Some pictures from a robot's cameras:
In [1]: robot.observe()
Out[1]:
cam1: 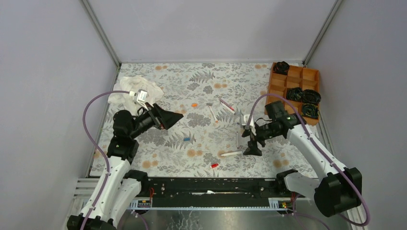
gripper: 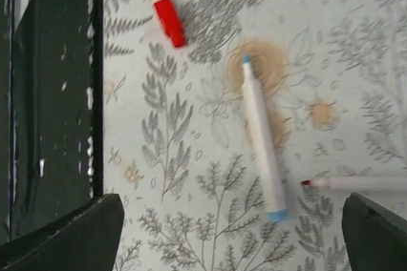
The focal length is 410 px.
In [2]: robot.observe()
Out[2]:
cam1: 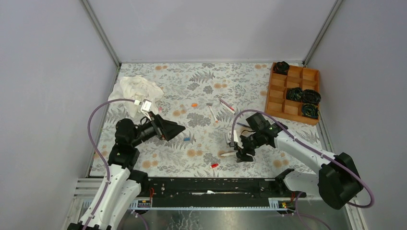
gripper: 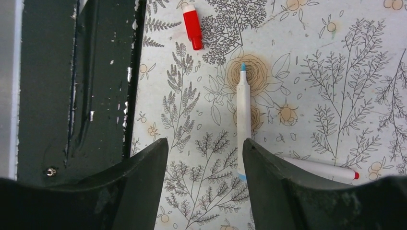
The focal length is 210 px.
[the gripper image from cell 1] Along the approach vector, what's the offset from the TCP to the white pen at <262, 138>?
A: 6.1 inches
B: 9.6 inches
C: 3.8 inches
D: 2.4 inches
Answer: C
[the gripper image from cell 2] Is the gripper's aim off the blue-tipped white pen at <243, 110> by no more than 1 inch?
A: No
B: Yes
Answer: A
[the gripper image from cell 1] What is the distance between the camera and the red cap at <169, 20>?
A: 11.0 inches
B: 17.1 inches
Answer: A
